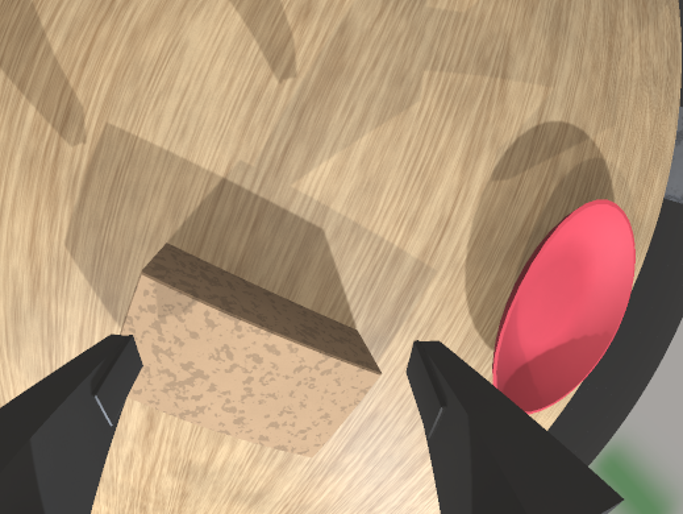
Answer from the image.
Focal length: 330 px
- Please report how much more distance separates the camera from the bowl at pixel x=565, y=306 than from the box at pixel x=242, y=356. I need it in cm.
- About 10.2 cm
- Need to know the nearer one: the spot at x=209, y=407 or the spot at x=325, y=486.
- The spot at x=209, y=407
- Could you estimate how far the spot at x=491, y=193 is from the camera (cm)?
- About 18.2 cm
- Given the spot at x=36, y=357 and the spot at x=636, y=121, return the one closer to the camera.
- The spot at x=36, y=357
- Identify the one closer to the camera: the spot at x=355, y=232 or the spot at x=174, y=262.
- The spot at x=174, y=262
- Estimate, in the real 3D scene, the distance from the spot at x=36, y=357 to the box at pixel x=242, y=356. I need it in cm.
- About 15.3 cm
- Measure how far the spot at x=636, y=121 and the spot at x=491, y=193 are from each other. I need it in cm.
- About 20.6 cm
